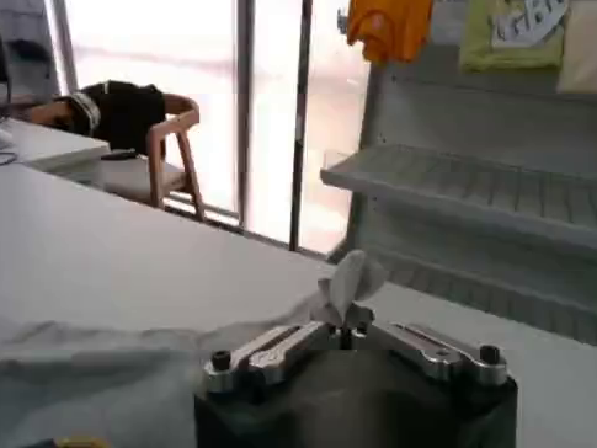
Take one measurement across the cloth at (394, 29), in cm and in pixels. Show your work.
Actual span ≈ 17.8 cm
Edges: (348, 29), (428, 29)
Apparent span = 428 − 348 = 80 px
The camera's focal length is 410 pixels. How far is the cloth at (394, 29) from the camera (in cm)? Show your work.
Distance = focal length × actual span / apparent span = 410 × 17.8 / 80 = 91.2 cm
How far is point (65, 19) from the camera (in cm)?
217.0
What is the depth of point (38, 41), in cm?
217.7
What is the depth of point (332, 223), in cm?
180.2
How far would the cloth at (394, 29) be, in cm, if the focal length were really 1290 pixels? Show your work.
Distance = focal length × actual span / apparent span = 1290 × 17.8 / 80 = 287.0 cm
